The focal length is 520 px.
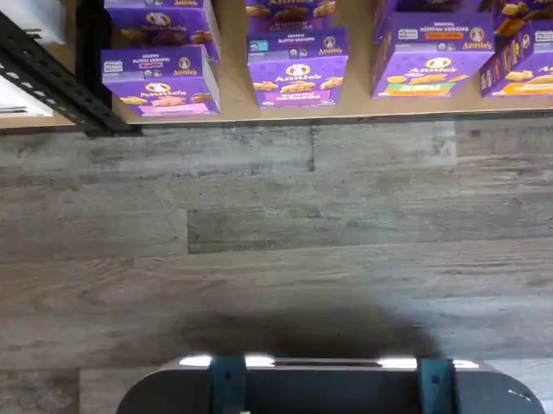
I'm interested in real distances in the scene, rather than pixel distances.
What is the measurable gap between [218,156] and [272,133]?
0.366ft

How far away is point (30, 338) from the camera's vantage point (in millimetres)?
946

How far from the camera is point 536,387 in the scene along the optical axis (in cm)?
90.6

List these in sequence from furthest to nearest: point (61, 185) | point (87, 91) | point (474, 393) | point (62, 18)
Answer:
1. point (61, 185)
2. point (62, 18)
3. point (87, 91)
4. point (474, 393)

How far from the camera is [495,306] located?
0.929m

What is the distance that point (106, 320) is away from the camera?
0.947 meters

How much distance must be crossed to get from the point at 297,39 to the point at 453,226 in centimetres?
45.4

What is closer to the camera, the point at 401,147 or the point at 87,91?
the point at 87,91

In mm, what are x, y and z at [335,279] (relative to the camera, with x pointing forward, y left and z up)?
(942, -94, -115)

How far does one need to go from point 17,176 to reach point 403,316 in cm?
75.9

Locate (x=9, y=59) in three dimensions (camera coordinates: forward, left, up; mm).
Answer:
(631, 330, 189)

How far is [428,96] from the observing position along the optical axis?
89.3 centimetres

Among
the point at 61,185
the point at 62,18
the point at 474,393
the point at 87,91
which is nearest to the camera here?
the point at 474,393

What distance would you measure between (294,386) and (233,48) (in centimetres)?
60.4

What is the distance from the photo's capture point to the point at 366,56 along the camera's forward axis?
91.8 centimetres

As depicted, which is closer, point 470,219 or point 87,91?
point 87,91

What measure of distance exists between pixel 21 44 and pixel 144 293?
0.490 metres

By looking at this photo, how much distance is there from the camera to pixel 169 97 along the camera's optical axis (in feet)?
2.582

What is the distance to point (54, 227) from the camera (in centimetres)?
97.0

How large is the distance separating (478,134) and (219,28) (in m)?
0.507

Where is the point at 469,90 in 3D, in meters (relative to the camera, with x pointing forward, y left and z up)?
(0.918, -0.325, 0.220)

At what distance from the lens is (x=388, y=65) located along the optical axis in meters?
0.755

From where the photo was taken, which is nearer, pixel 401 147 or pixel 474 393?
pixel 474 393
